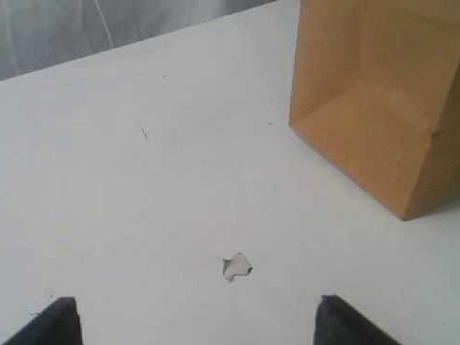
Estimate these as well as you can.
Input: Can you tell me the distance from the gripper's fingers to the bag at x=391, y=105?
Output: around 9.1 inches
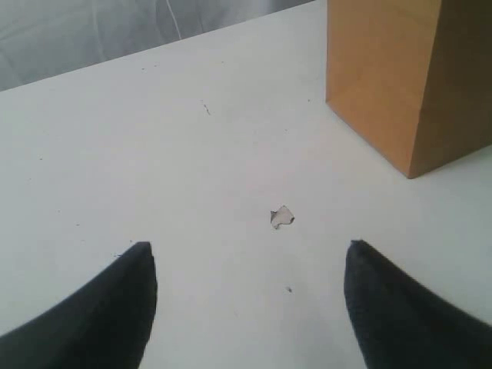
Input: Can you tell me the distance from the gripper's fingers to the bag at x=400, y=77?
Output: around 9.2 inches
